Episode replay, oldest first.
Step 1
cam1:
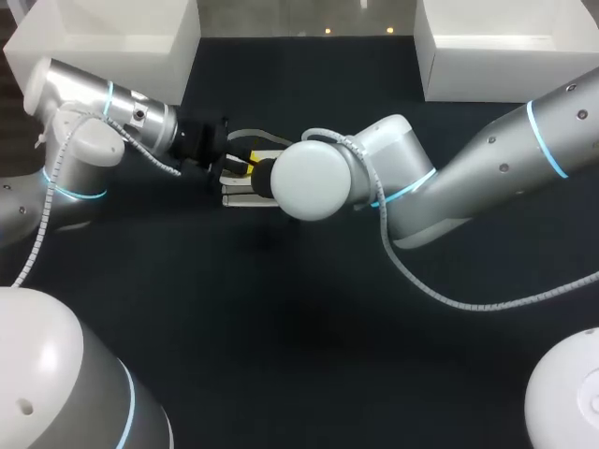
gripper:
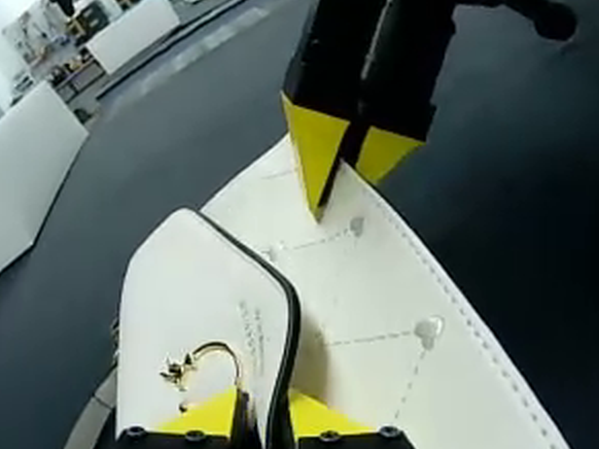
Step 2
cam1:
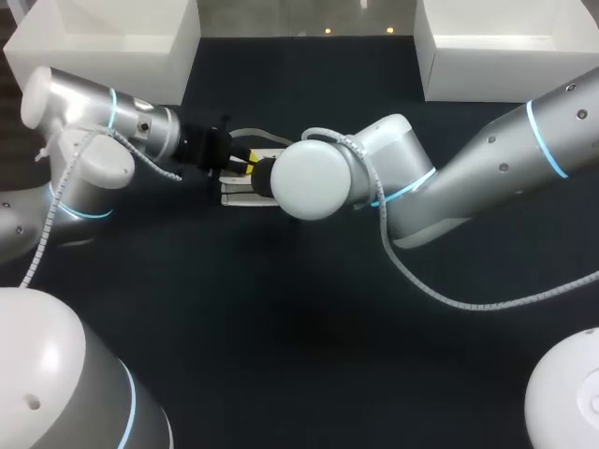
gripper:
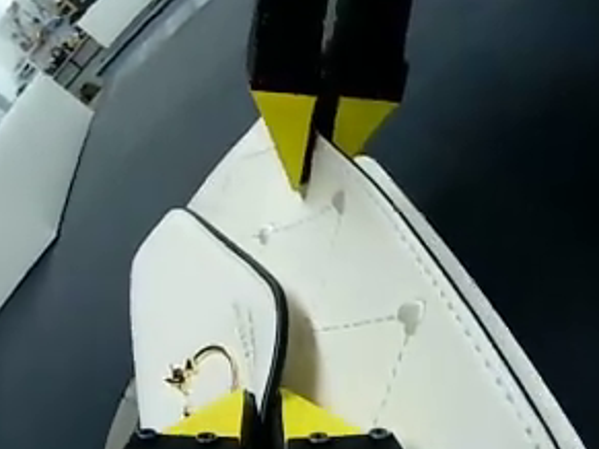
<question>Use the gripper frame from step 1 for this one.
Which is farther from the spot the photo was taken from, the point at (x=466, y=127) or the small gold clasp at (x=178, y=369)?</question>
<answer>point at (x=466, y=127)</answer>
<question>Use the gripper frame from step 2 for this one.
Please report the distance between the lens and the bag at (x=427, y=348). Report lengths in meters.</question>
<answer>0.098</answer>
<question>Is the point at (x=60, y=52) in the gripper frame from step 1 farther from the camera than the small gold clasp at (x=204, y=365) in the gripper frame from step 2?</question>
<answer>Yes</answer>
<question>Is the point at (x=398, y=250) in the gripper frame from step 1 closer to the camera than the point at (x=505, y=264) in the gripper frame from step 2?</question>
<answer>Yes</answer>
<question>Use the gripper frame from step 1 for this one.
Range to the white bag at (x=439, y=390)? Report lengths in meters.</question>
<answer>0.094</answer>
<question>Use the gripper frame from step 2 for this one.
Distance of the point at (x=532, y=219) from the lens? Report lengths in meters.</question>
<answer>0.152</answer>
